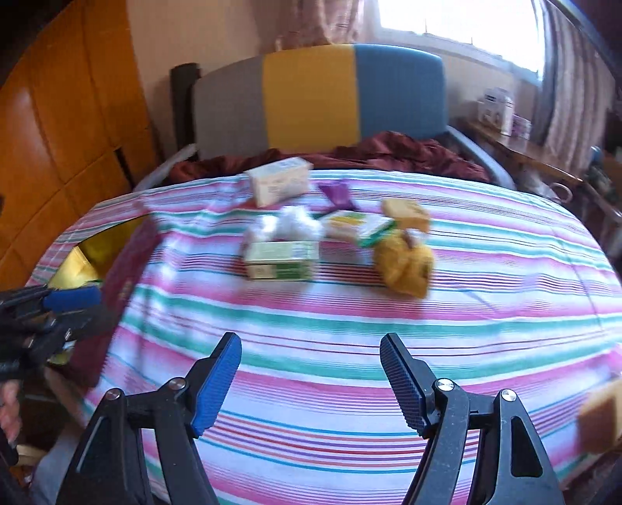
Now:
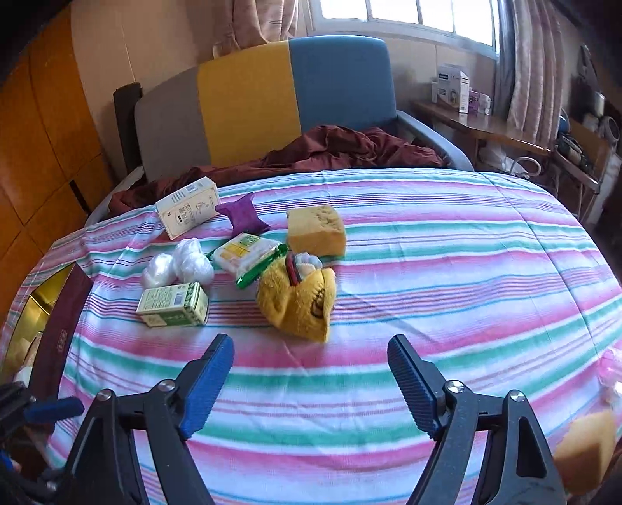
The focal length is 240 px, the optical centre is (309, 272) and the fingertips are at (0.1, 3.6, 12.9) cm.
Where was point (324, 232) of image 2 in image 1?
[418, 218]
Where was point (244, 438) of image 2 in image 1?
[361, 376]
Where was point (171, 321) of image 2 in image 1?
[282, 274]
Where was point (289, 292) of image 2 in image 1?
[407, 256]
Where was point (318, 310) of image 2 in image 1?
[425, 273]
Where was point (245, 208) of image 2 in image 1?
[345, 189]
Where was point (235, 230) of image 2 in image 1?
[332, 207]
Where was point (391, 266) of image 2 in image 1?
[460, 253]
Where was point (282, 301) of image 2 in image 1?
[400, 262]
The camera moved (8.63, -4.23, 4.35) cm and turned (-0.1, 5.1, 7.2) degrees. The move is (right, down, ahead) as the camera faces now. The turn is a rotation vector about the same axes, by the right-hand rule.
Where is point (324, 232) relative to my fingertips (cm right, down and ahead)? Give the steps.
Same point in image 1: (418, 218)
Lens distortion: too large to triangulate
Estimated depth ~ 24.2 cm
Right of the camera = (x - centre x) * depth / focal length = (324 - 309) * 24.2 / 240 = 1.5 cm
Down from the camera = (y - centre y) * depth / focal length = (232 - 272) * 24.2 / 240 = -4.0 cm
Offset = (right, down, depth) - fingertips = (1.5, -4.0, 24.2) - (0.1, 3.6, 12.9) = (1.4, -7.6, 11.3) cm
Is that point where the fingertips would close? no
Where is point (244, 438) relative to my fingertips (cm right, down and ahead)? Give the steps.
Same point in image 1: (361, 376)
Lens distortion: too large to triangulate
Estimated depth ~ 14.0 cm
Right of the camera ~ -4.8 cm
Down from the camera ~ 12.3 cm
Offset = (right, down, depth) - fingertips = (-4.8, 12.3, 14.0) - (0.1, 3.6, 12.9) = (-4.9, 8.7, 1.1) cm
Is that point where the fingertips would close? no
